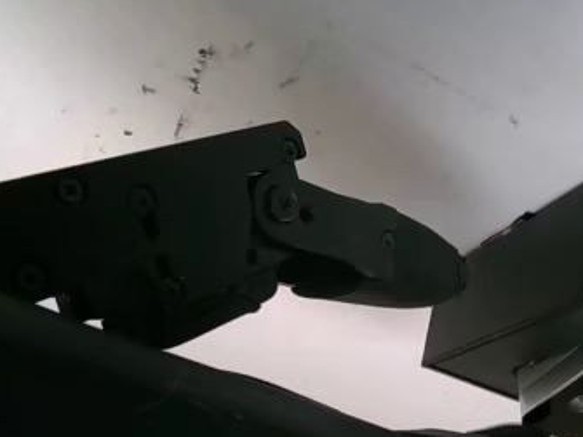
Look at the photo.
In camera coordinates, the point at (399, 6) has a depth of 0.153 metres.
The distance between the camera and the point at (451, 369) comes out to 0.233 metres.
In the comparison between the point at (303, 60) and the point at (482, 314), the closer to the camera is the point at (303, 60).
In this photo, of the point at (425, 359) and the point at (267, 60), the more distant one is the point at (425, 359).
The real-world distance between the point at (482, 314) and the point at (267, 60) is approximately 0.102 metres.
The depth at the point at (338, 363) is 0.399 metres.
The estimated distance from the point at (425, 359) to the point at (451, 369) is 0.011 metres.
